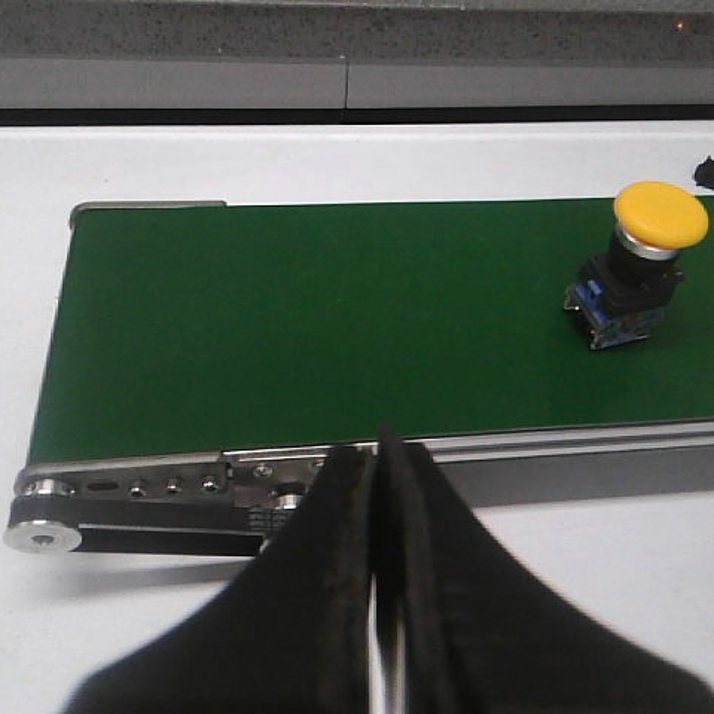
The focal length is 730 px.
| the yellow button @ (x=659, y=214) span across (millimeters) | 36 |
